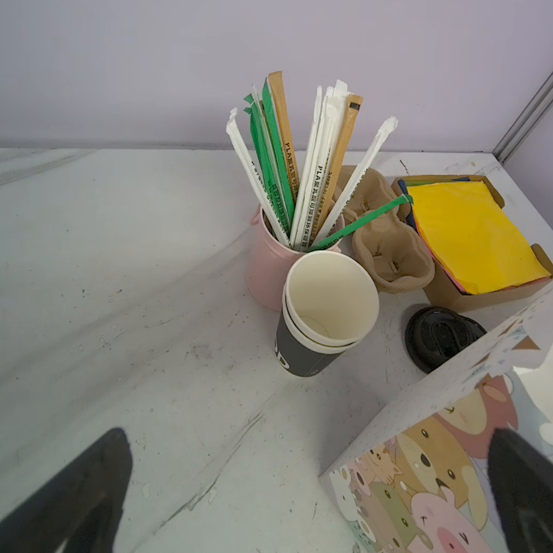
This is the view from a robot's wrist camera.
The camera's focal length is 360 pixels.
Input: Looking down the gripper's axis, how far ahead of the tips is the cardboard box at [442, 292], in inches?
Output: 13.8 in
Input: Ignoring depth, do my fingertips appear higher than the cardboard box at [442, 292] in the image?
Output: no
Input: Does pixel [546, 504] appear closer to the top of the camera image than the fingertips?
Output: no
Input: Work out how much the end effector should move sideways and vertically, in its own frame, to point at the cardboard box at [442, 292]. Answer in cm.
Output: right 17.4 cm; down 18.7 cm
